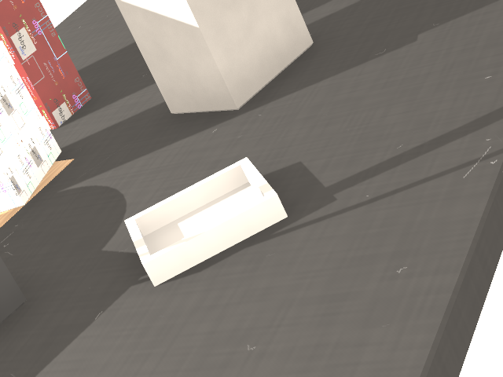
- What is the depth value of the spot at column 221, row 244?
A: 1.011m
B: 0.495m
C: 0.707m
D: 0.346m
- C: 0.707m
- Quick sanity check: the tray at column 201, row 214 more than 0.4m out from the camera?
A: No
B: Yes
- B: Yes
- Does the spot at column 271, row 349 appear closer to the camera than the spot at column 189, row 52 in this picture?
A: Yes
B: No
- A: Yes
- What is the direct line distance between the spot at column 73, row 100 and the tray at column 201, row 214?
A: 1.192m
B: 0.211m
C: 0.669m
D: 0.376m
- D: 0.376m
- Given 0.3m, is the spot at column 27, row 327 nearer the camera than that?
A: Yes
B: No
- B: No
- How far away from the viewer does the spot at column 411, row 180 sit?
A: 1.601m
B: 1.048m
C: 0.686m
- C: 0.686m
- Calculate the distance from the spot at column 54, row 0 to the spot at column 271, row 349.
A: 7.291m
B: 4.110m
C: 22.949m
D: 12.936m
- B: 4.110m
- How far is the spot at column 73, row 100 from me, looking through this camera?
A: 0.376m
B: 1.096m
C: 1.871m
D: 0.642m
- B: 1.096m
